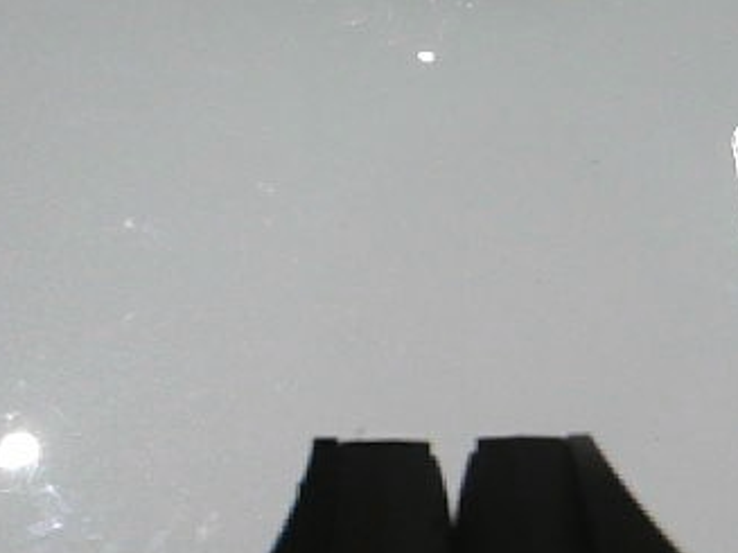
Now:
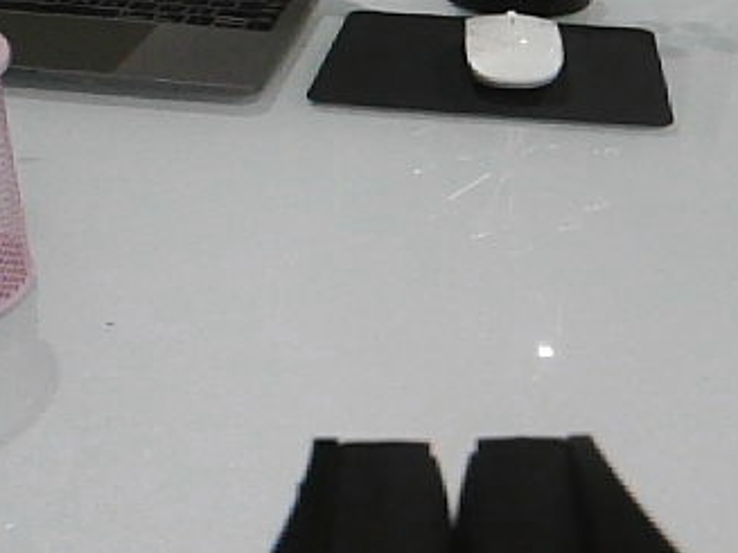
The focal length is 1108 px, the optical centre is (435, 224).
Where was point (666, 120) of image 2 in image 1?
out of view
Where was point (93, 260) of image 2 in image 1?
out of view
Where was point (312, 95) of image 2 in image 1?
out of view
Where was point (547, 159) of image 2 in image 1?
[417, 6]
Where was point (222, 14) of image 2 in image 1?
out of view
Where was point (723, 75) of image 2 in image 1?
out of view
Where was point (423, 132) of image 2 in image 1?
out of view
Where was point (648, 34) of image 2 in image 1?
out of view
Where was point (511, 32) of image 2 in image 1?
out of view
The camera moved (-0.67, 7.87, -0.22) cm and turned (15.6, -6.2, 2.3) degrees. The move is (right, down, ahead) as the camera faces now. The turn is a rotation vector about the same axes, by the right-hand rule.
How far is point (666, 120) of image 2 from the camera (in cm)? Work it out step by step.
In image 1: out of view, so can't triangulate
Estimated depth ≈ 62.1 cm
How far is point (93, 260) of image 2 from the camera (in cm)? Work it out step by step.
In image 1: out of view, so can't triangulate
Estimated depth ≈ 47.4 cm
